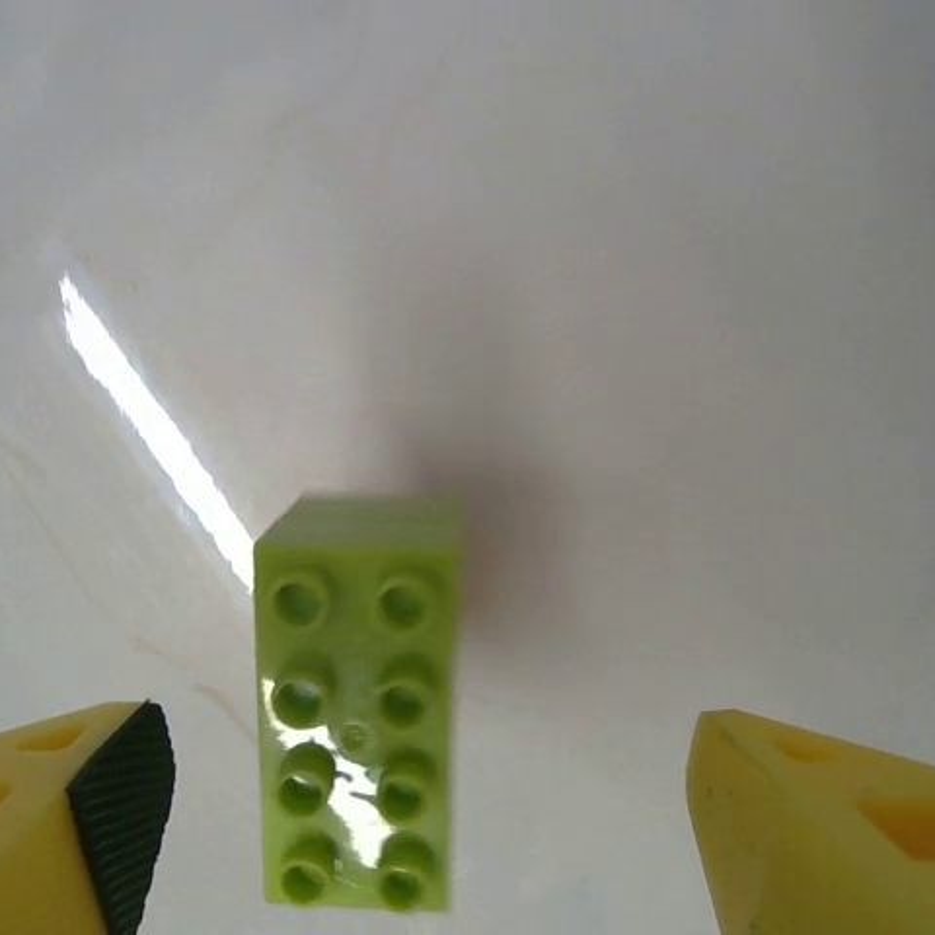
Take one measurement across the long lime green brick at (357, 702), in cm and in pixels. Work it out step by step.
Real span ≈ 3.2 cm
Edges: (258, 700), (450, 705)
Span in the image = √((450 − 258)² + (705 − 700)²) = 192 px
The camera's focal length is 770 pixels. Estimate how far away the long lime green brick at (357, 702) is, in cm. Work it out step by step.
Distance from the camera = focal length × real span / span in the image = 770 × 3.2 / 192 = 12.8 cm
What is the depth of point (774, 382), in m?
0.185
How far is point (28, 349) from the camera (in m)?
0.195
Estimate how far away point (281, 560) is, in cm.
12.2
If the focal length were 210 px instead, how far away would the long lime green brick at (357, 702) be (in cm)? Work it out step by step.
Distance from the camera = focal length × real span / span in the image = 210 × 3.2 / 192 = 3.5 cm
